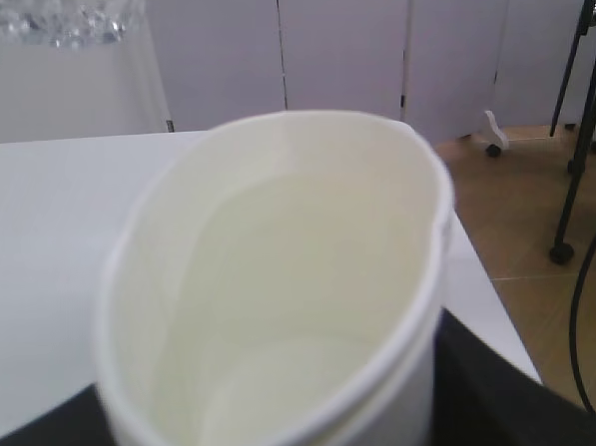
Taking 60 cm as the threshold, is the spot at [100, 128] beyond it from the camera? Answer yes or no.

Yes.

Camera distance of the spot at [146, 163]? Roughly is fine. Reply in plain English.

The spot at [146, 163] sits about 47 cm away.

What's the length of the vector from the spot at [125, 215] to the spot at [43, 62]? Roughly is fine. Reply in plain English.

Close to 64 cm.

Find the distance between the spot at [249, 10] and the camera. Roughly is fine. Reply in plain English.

Depth: 147 cm.

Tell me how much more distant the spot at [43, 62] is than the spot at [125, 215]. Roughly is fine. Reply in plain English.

The spot at [43, 62] sits 48 cm further back.

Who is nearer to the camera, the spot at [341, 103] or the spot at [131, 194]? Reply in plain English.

The spot at [131, 194] is closer to the camera.

